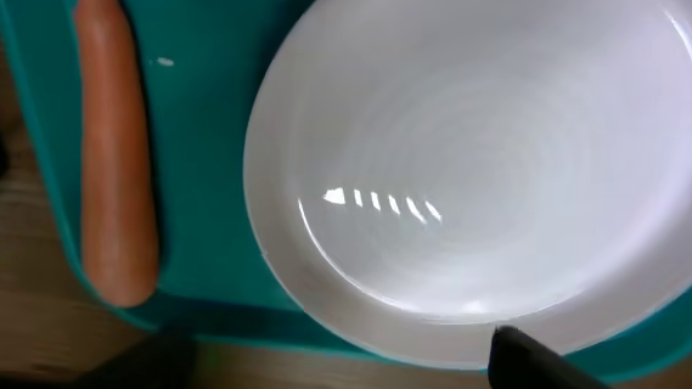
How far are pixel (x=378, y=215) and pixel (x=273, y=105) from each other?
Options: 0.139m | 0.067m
0.067m
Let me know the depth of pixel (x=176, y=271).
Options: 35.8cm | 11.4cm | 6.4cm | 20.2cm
20.2cm
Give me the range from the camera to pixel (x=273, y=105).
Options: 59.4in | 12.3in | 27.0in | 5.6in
5.6in
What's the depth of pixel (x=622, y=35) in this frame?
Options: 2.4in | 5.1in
5.1in
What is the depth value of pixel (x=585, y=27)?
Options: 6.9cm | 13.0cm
13.0cm
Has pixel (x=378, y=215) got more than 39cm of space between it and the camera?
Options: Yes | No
No
